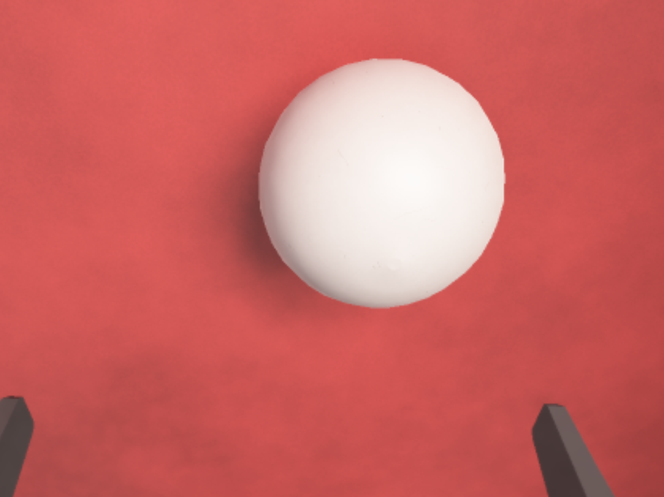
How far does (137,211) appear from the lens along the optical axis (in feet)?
0.615

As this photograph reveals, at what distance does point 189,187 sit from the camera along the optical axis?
7.23 inches

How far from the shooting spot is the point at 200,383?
0.238 m

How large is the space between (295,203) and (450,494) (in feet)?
0.721

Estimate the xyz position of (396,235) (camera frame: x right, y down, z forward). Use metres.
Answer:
(0.013, -0.003, 0.128)

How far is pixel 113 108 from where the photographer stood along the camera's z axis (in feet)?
0.549

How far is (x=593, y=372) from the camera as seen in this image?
247 mm

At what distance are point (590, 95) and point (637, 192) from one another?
0.038 meters

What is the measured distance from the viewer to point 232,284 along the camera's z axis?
0.207 meters

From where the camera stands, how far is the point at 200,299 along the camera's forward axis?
211 millimetres

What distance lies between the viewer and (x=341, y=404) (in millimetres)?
250

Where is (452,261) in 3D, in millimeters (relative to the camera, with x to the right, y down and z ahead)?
(25, 3, 136)
